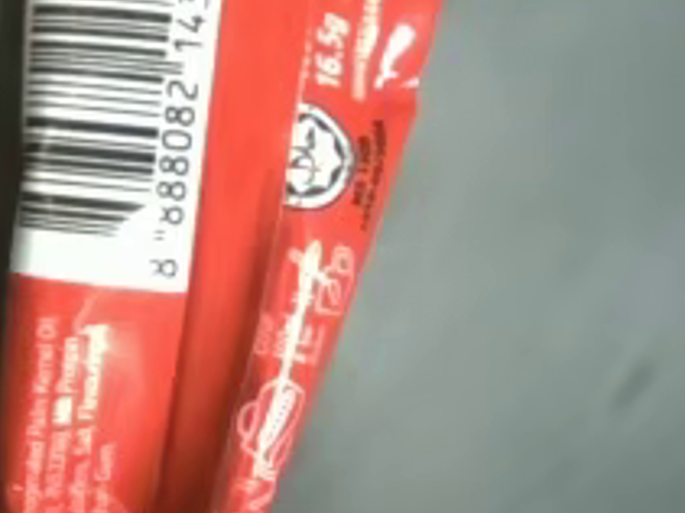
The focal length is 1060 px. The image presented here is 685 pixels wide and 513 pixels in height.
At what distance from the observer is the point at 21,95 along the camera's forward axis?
8.6cm

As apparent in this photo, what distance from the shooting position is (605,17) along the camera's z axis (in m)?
0.101

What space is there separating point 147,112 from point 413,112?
23 mm

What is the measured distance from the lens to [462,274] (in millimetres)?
101

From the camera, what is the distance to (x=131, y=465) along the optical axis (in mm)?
86

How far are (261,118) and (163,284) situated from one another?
0.052ft

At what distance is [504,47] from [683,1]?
16 millimetres

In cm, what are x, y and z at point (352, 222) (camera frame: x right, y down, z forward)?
(0.0, -0.3, 9.2)

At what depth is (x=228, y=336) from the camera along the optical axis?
8.8cm

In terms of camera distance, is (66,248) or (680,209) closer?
(66,248)

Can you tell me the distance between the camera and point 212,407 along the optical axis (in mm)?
88

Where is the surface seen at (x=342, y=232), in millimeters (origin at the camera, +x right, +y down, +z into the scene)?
(-1, -2, 91)

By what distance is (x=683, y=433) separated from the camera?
10.9 centimetres

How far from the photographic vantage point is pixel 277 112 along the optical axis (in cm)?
8.8

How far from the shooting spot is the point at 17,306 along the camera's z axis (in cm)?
8.4

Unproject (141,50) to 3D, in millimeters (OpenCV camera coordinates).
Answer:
(-16, -17, 85)

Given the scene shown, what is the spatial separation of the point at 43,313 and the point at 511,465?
0.154 ft

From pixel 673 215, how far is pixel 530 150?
0.015 m
